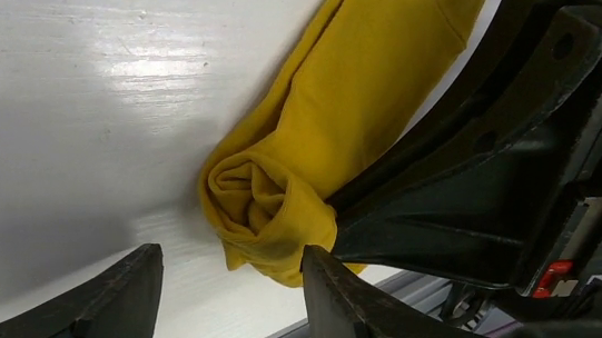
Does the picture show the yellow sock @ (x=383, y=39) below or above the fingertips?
Above
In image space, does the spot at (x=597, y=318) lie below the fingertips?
Yes
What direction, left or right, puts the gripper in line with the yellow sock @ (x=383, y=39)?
Right
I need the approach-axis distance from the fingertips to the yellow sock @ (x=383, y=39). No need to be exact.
0.08 m
